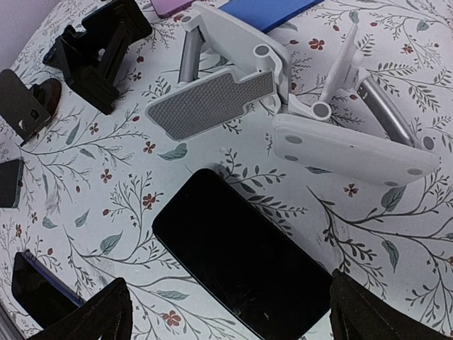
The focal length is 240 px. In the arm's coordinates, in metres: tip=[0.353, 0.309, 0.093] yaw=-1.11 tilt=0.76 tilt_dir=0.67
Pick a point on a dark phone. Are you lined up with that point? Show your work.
Dark phone: pixel (260, 275)
Spot straight below the gripper: (250, 270)
Error right in the picture ≈ 0.007 m
Error up in the picture ≈ -0.004 m
Picture right, in the arm's axes = (cos(yaw), sin(yaw)) = (cos(-1.11), sin(-1.11)) = (0.445, -0.896)
Picture up, in the arm's axes = (-sin(yaw), cos(yaw)) = (0.896, 0.445)
Move = error right · picture right + error up · picture up = 0.007 · (0.445, -0.896) + (-0.004) · (0.896, 0.445) = (0.000, -0.008) m
New position = tip + move = (0.353, 0.309) + (0.000, -0.008) = (0.353, 0.301) m
Distance to move = √(0.000² + (-0.008)²) = 0.008 m
Lined up (within 0.02 m)? 0.008 < 0.02, so yes
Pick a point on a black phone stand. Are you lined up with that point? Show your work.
Black phone stand: pixel (118, 24)
Spot straight below the gripper: (250, 270)
Error right in the picture ≈ -0.129 m
Error up in the picture ≈ 0.245 m
Picture right, in the arm's axes = (cos(yaw), sin(yaw)) = (cos(-1.11), sin(-1.11)) = (0.445, -0.896)
Picture up, in the arm's axes = (-sin(yaw), cos(yaw)) = (0.896, 0.445)
Move = error right · picture right + error up · picture up = -0.129 · (0.445, -0.896) + 0.245 · (0.896, 0.445) = (0.162, 0.225) m
New position = tip + move = (0.353, 0.309) + (0.162, 0.225) = (0.515, 0.534) m
Distance to move = √(0.162² + 0.225²) = 0.277 m
Lined up (within 0.02 m)? 0.277 ≥ 0.02, so no
